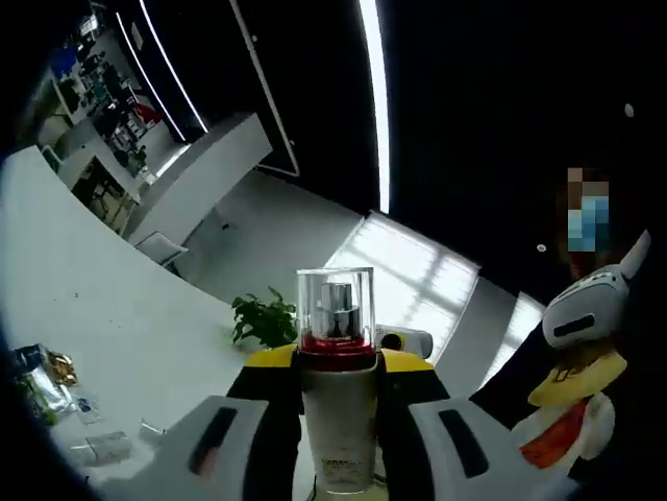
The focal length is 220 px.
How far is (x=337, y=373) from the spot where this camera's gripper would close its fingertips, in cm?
3.9

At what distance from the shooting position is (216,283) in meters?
2.85

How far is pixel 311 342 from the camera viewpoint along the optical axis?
93 millimetres

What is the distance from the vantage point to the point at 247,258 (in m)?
2.98

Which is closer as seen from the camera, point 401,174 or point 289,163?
point 401,174

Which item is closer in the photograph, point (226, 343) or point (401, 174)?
point (226, 343)

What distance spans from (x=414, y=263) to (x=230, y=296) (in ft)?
8.17

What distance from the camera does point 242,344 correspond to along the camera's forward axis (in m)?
0.91

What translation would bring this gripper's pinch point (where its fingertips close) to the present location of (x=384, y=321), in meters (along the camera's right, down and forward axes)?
(0.531, 0.782, 2.273)

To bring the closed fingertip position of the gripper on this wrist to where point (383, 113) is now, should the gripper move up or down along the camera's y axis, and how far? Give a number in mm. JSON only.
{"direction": "up", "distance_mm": 1133}

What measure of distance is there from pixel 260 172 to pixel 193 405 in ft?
13.92

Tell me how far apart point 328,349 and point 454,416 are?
6.0cm

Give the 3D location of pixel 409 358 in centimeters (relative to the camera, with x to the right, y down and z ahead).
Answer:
(3.4, 5.2, 9.1)

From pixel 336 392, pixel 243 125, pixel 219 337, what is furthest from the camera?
pixel 243 125

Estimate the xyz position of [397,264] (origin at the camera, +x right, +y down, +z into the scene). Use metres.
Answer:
(0.754, 0.191, 2.716)

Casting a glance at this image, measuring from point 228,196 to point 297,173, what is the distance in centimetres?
139.9

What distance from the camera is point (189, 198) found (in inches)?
91.74

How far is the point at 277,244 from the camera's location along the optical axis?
3.05 metres

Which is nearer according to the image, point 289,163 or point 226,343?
point 226,343

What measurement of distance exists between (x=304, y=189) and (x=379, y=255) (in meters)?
1.69

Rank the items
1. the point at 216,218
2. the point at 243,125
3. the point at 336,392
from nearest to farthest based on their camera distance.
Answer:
the point at 336,392, the point at 243,125, the point at 216,218

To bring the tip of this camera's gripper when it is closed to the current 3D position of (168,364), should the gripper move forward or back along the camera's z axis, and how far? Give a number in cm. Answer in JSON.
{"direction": "forward", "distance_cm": 25.5}

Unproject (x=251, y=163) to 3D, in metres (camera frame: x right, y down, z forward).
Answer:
(-1.286, -1.279, 2.923)

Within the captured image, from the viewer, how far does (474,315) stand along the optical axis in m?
2.17

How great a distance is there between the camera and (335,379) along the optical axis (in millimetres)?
86

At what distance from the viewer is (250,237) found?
315.8 cm

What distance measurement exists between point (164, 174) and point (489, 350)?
4685 mm
